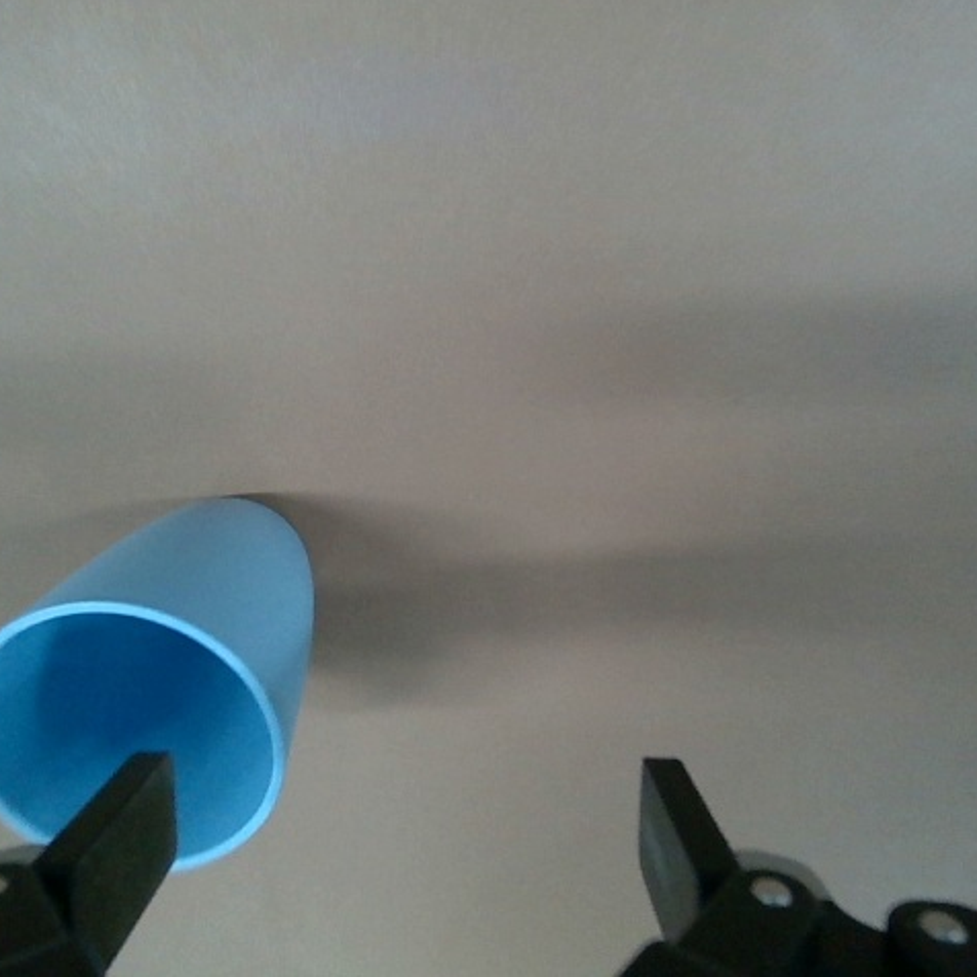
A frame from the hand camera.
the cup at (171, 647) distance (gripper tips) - 14 cm
